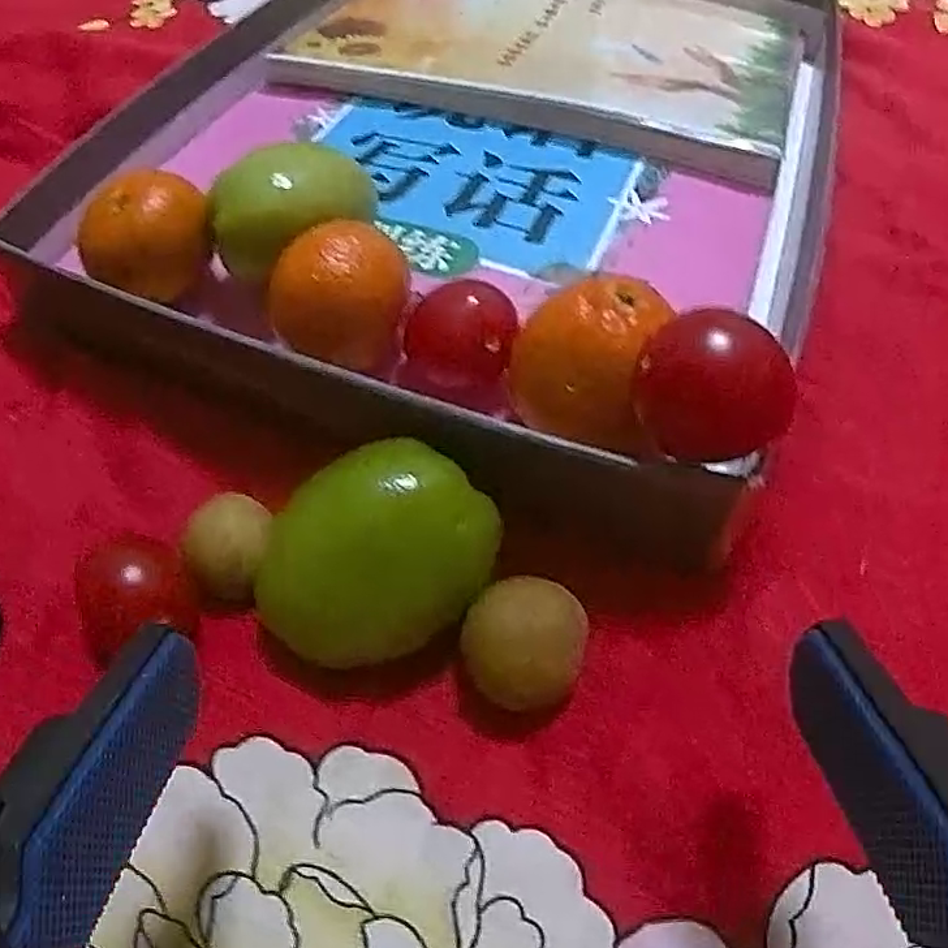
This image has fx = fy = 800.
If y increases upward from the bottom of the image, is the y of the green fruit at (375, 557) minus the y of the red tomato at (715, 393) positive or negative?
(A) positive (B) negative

(B) negative

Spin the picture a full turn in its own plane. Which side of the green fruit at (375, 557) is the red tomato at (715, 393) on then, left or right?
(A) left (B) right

(B) right

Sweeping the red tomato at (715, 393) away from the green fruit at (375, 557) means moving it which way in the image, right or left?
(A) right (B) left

(A) right

